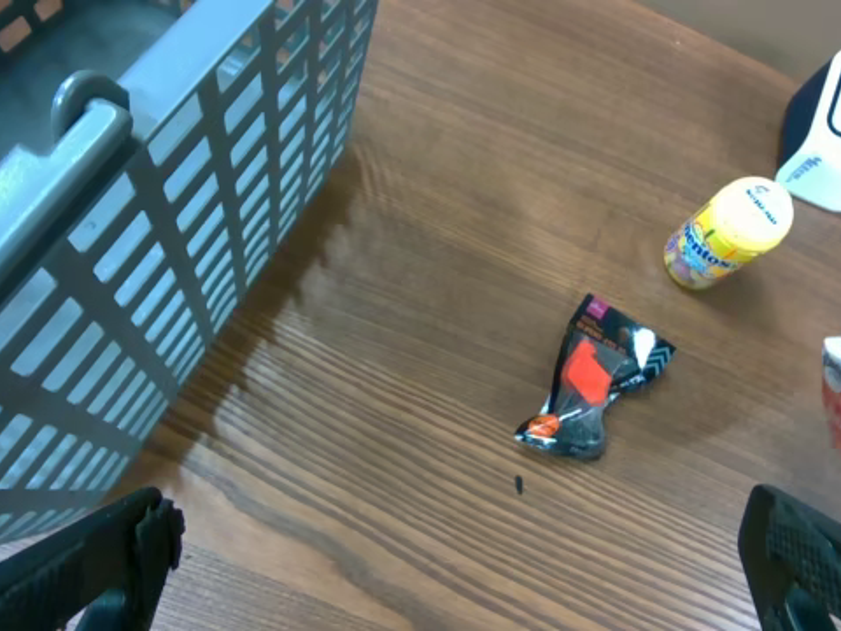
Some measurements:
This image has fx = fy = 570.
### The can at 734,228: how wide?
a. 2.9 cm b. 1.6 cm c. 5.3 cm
c

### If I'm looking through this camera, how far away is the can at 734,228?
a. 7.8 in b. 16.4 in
b

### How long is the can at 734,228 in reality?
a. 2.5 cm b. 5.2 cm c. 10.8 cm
c

